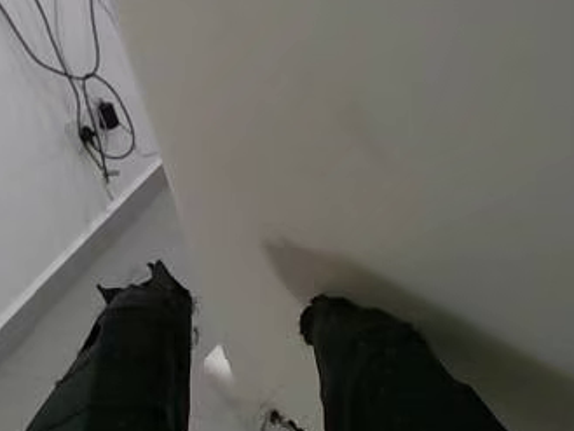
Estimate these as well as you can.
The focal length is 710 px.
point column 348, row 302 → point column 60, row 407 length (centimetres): 4.5
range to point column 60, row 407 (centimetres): 7.3
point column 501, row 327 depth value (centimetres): 8.7
